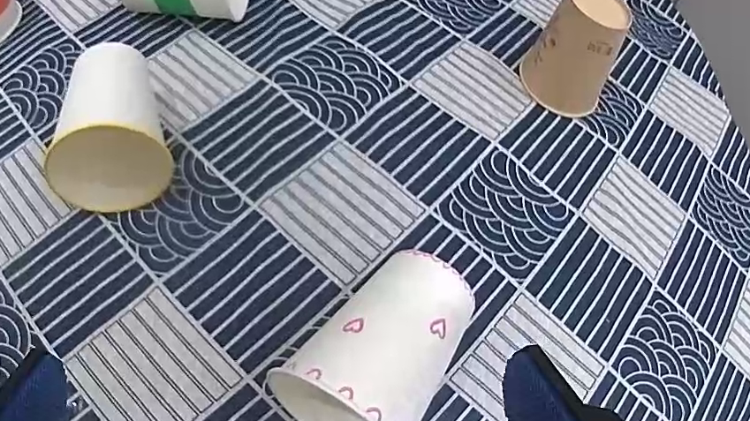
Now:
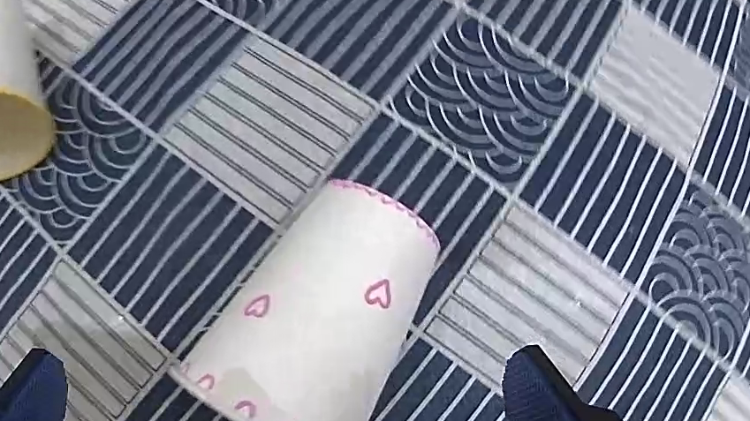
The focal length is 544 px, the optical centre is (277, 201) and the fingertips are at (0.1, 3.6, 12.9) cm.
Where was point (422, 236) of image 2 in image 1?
[466, 295]
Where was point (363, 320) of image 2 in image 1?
[420, 351]
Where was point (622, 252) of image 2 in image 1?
[599, 337]
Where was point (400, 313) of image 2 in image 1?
[448, 348]
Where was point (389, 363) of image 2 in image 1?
[431, 392]
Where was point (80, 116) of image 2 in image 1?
[186, 175]
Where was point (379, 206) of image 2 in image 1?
[437, 268]
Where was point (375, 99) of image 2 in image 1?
[426, 204]
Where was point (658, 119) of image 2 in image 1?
[634, 242]
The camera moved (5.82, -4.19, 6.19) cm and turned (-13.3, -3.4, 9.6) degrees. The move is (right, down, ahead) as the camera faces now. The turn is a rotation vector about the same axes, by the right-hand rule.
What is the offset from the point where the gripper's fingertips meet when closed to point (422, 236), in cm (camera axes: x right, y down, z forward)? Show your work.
In image 1: (466, 295)
Lens distortion: small
With the camera's turn undone = (466, 295) rotated by (13.3, 3.4, -9.6) degrees = (504, 133)
Shift in y = 133 − 236 = -103 px
Pixels from centre = 133 − 201 = -68 px
Depth = (focal length × move down − pixels from centre × move ahead) ÷ shift = (544 × (-4.19) − (-68) × 6.19) ÷ (-103) = (-2279.36 − (-420.92)) ÷ (-103) = -1858.44 ÷ (-103) = 18.0 cm
Right of the camera = (x − centre x) × depth ÷ focal length = (422 − 277) × 18.0 ÷ 544 = 4.8 cm
Down from the camera = (y − centre y) × depth ÷ focal length = (236 − 201) × 18.0 ÷ 544 = 1.2 cm
Offset = (right, down, depth) − fingertips = (4.8, 1.2, 18.0) − (0.1, 3.6, 12.9) = (4.7, -2.4, 5.1) cm
Between the fingers? no
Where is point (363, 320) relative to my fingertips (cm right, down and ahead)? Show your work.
In image 1: (420, 351)
Lens distortion: small
With the camera's turn undone = (420, 351) rotated by (13.3, 3.4, -9.6) degrees = (463, 195)
Shift in y = 195 − 320 = -125 px
Pixels from centre = 195 − 201 = -6 px
Depth = (focal length × move down − pixels from centre × move ahead) ÷ shift = (544 × (-4.19) − (-6) × 6.19) ÷ (-125) = (-2279.36 − (-37.14)) ÷ (-125) = -2242.22 ÷ (-125) = 17.9 cm
Right of the camera = (x − centre x) × depth ÷ focal length = (363 − 277) × 17.9 ÷ 544 = 2.8 cm
Down from the camera = (y − centre y) × depth ÷ focal length = (320 − 201) × 17.9 ÷ 544 = 3.9 cm
Offset = (right, down, depth) − fingertips = (2.8, 3.9, 17.9) − (0.1, 3.6, 12.9) = (2.7, 0.3, 5.0) cm
Between the fingers? no
